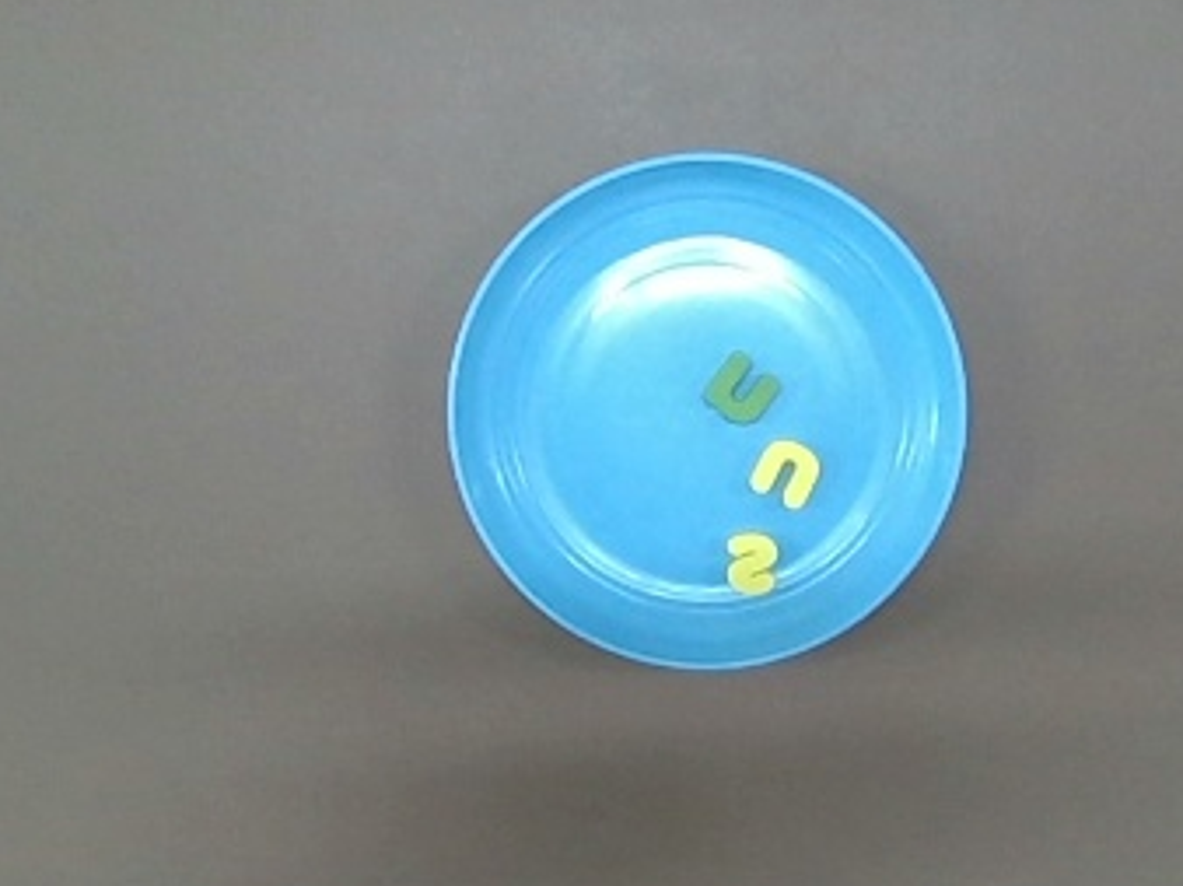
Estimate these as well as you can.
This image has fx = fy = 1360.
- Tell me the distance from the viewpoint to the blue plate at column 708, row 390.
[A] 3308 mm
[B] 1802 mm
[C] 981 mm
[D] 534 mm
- D
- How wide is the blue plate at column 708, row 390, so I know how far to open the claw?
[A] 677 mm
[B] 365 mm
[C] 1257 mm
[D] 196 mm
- D
